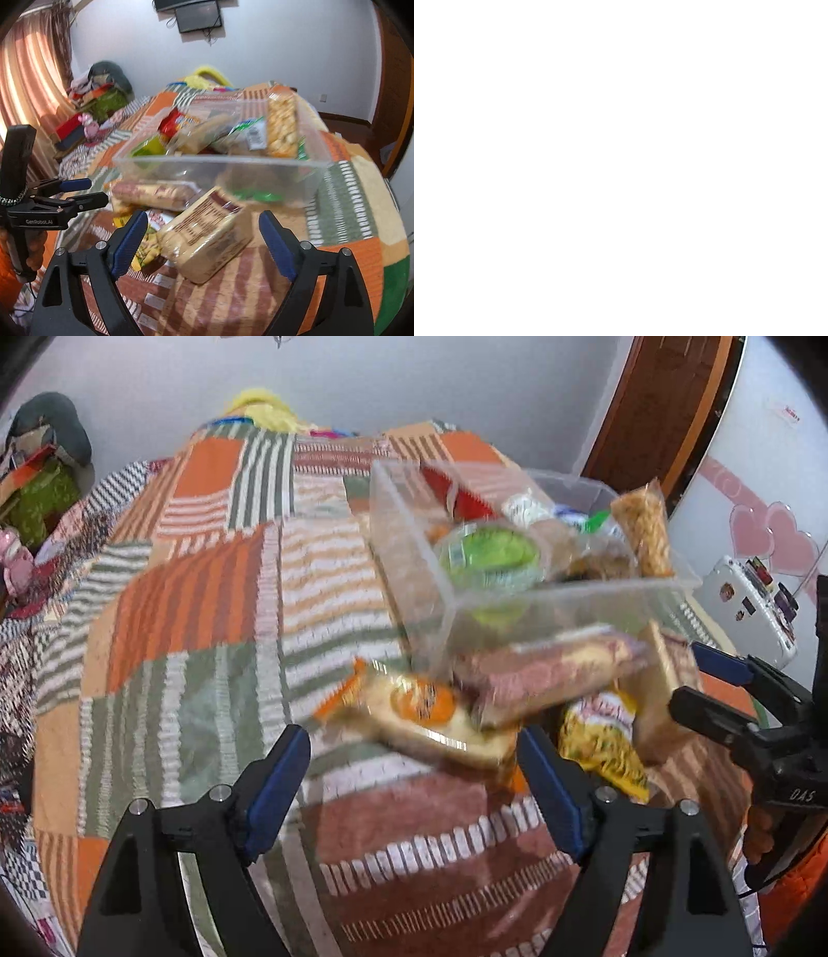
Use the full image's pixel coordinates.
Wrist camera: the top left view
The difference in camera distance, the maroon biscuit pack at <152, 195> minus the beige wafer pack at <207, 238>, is 4.5 cm.
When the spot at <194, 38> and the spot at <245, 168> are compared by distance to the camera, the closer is the spot at <245, 168>.
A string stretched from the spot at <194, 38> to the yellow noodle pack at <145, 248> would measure 161.1 cm.
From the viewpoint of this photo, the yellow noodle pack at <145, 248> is 13.3 cm away.
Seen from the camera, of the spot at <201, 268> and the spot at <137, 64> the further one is the spot at <137, 64>.
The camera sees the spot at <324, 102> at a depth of 123.8 cm.
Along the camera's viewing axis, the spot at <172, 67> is 132.8 cm out.
